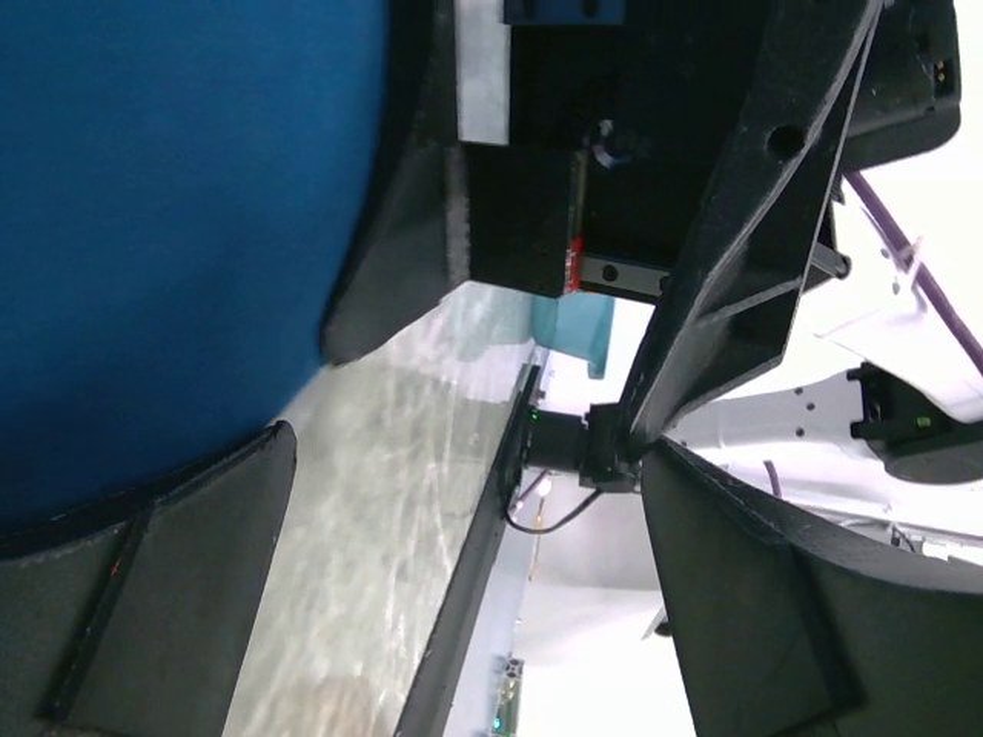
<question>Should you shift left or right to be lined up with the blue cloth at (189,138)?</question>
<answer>left</answer>
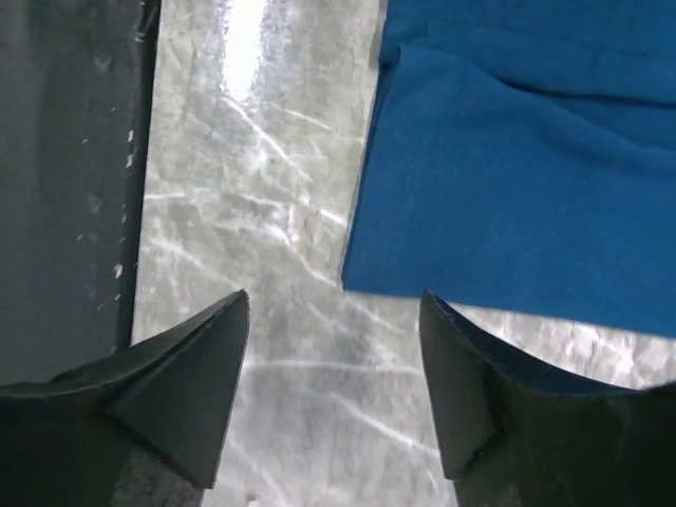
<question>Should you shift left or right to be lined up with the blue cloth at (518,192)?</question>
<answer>right</answer>
